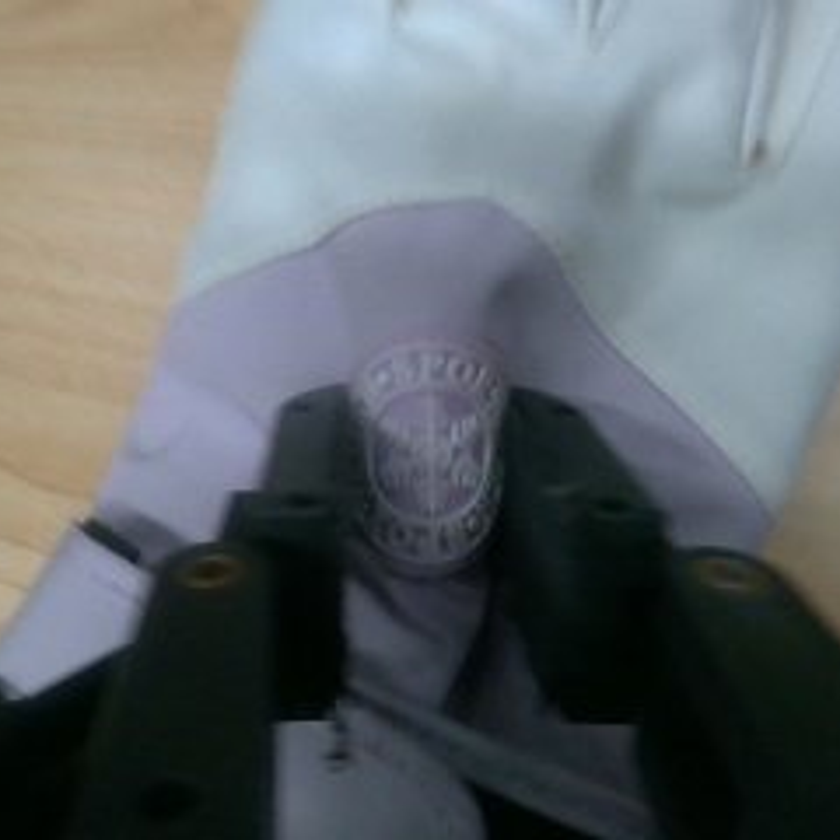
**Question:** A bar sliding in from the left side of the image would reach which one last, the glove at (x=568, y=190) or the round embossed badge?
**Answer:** The glove.

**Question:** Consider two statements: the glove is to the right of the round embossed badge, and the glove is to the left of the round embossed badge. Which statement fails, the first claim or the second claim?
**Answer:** The second claim.

